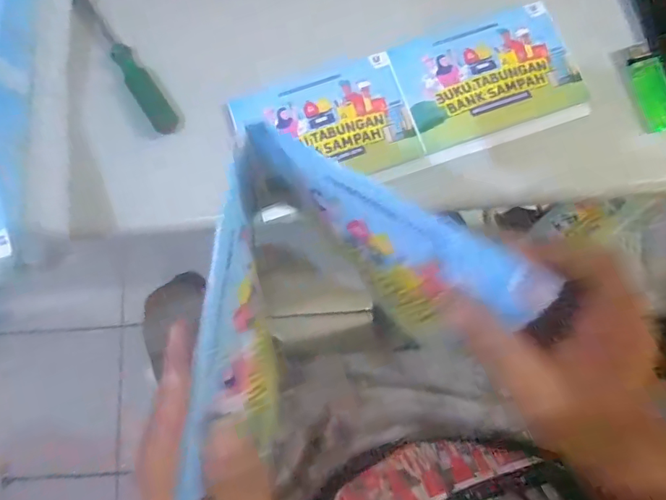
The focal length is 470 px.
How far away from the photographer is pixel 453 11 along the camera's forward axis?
522 mm

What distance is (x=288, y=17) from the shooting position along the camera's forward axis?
1.880 feet

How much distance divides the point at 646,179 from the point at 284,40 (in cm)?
43.4

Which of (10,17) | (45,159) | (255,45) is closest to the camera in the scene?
(10,17)

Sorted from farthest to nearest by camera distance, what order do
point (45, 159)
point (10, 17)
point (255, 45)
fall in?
point (255, 45) > point (45, 159) > point (10, 17)

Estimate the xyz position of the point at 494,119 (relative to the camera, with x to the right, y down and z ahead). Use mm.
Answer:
(141, -115, 405)

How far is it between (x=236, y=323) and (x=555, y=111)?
0.342m

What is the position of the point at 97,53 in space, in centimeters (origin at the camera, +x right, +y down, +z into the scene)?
(-22.7, -19.0, 43.6)

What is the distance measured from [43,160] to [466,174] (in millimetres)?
369

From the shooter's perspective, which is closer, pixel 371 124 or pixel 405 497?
pixel 405 497

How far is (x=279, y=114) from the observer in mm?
419

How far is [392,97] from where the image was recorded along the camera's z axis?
41.4 centimetres

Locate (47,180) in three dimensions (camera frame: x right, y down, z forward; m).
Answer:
(-0.249, -0.062, 0.405)

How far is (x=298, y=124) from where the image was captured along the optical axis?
41.7 cm

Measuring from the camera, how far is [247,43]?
58.0 cm

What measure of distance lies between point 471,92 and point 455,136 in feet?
0.141

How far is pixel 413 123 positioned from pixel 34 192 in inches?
12.92

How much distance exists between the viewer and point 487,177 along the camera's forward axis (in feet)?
1.365

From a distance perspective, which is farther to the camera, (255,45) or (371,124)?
(255,45)

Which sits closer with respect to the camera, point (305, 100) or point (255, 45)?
point (305, 100)

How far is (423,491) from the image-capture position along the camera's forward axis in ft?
1.219

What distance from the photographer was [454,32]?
53.3 centimetres

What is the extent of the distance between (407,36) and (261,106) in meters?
0.252
